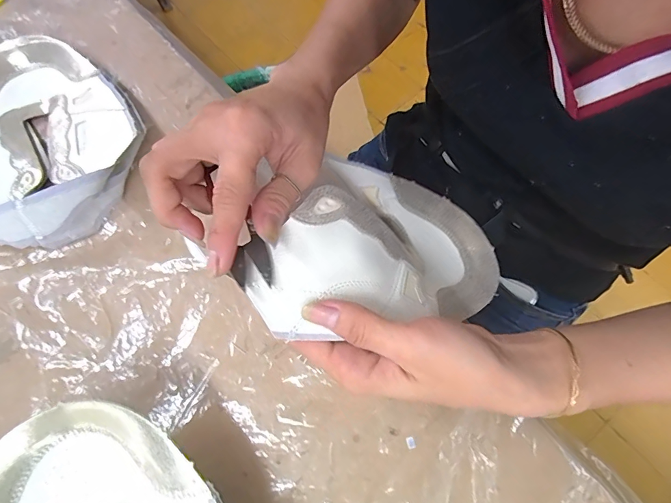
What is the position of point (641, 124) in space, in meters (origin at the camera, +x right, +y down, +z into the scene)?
(0.146, -0.061, 0.193)

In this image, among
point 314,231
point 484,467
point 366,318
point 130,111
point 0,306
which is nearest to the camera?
point 366,318

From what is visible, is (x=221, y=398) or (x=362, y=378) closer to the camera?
(x=362, y=378)

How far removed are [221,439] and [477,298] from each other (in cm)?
20.9

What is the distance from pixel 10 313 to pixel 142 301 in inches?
4.01

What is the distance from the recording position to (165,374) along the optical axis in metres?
0.297

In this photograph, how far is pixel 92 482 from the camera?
228 millimetres

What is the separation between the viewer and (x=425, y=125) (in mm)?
405

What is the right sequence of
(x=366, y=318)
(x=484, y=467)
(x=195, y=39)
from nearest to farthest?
(x=366, y=318)
(x=484, y=467)
(x=195, y=39)

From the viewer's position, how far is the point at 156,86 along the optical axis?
14.96 inches

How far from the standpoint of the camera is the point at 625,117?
0.198 meters

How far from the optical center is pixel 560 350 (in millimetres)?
234

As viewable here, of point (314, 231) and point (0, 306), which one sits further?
point (0, 306)

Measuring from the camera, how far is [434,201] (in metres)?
0.327

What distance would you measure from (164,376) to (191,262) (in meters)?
0.089

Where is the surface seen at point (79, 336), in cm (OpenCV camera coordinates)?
(-19.8, 6.6, 30.2)

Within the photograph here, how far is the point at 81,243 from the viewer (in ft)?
1.082

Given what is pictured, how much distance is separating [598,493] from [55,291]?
1.393 feet

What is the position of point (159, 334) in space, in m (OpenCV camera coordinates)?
(-0.139, 0.065, 0.308)

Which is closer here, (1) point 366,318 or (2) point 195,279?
(1) point 366,318

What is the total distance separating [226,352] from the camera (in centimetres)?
30.2

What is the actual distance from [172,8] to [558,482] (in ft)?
5.590

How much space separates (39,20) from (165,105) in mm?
188
